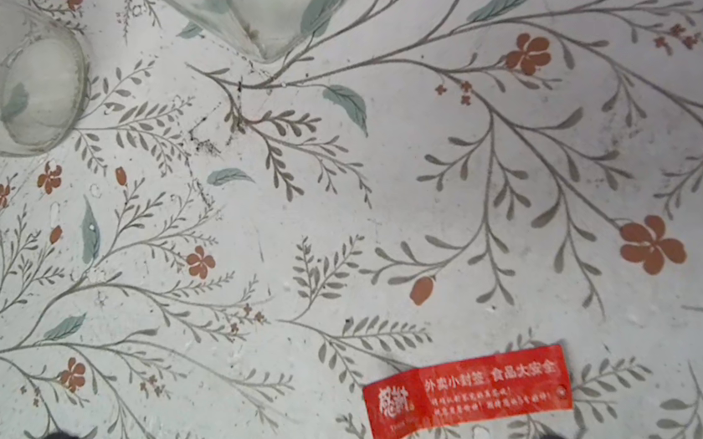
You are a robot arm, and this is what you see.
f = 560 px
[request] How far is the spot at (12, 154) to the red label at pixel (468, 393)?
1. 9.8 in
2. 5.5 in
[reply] 1.
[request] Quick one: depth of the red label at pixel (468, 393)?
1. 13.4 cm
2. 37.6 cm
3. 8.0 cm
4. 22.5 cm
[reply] 4.
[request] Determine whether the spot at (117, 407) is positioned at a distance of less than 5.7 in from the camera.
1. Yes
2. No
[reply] 2.
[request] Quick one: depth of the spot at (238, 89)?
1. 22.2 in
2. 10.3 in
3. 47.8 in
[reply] 2.
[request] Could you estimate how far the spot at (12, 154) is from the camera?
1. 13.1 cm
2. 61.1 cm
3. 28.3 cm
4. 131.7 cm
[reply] 3.
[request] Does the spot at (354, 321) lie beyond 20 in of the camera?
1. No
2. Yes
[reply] 1.
